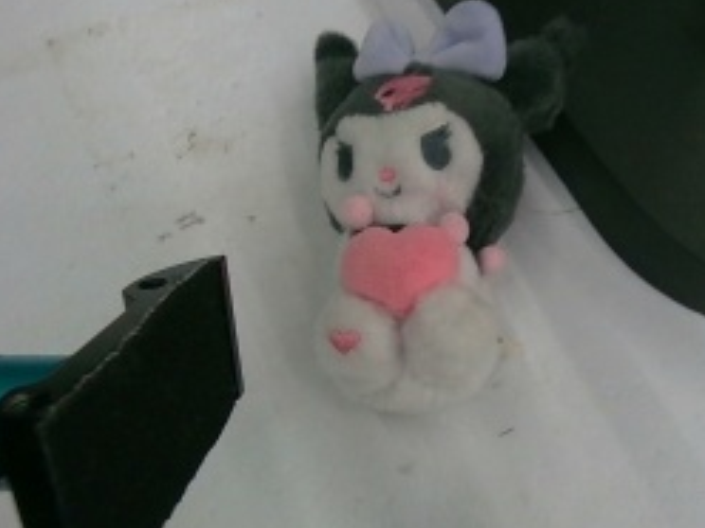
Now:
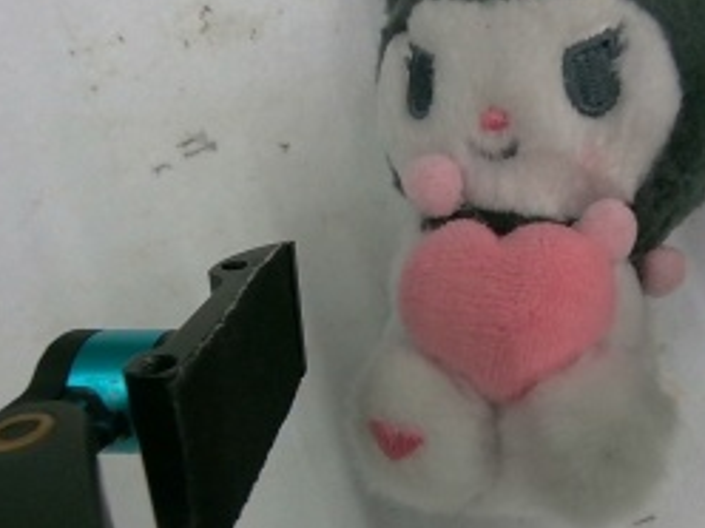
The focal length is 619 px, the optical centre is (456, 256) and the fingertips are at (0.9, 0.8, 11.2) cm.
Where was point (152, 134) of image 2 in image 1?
[156, 215]
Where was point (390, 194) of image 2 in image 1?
[325, 242]
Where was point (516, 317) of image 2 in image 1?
[405, 264]
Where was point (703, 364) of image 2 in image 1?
[534, 331]
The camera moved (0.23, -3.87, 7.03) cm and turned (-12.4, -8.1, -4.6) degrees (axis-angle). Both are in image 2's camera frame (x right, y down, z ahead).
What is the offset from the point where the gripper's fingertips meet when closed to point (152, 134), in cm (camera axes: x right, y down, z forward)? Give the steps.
Match in image 1: (156, 215)
Lens distortion: small
With the camera's turn undone = (156, 215) rotated by (12.4, 8.1, 4.6) degrees = (257, 62)
Disparity in x = 257 - 152 = 105 px
Pixels from centre = 257 - 456 = -199 px
Depth = (focal length × move right - pixels from centre × move ahead) / disparity = (619 × 0.23 - (-199) × 7.03) / 105 = (142.37 - (-1398.97)) / 105 = 1541.34 / 105 = 14.7 cm
Right of the camera = (x - centre x) × depth / focal length = (152 - 456) × 14.7 / 619 = -7.2 cm
Down from the camera = (y - centre y) × depth / focal length = (134 - 256) × 14.7 / 619 = -2.9 cm
From the fingertips = (right, down, depth) - fingertips = (-7.2, -2.9, 14.7) - (0.9, 0.8, 11.2) = (-8.1, -3.7, 3.5) cm
Between the fingers? no
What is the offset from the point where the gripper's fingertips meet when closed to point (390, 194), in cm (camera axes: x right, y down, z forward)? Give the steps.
Match in image 1: (325, 242)
Lens distortion: small
With the camera's turn undone = (325, 242) rotated by (12.4, 8.1, 4.6) degrees = (419, 100)
Disparity in y = 100 - 194 = -94 px
Pixels from centre = 100 - 256 = -156 px
Depth = (focal length × move down - pixels from centre × move ahead) / disparity = (619 × (-3.87) - (-156) × 7.03) / (-94) = (-2395.53 - (-1096.68)) / (-94) = -1298.85 / (-94) = 13.8 cm
Right of the camera = (x - centre x) × depth / focal length = (390 - 456) × 13.8 / 619 = -1.5 cm
Down from the camera = (y - centre y) × depth / focal length = (194 - 256) × 13.8 / 619 = -1.4 cm
From the fingertips = (right, down, depth) - fingertips = (-1.5, -1.4, 13.8) - (0.9, 0.8, 11.2) = (-2.4, -2.2, 2.6) cm
Between the fingers? no
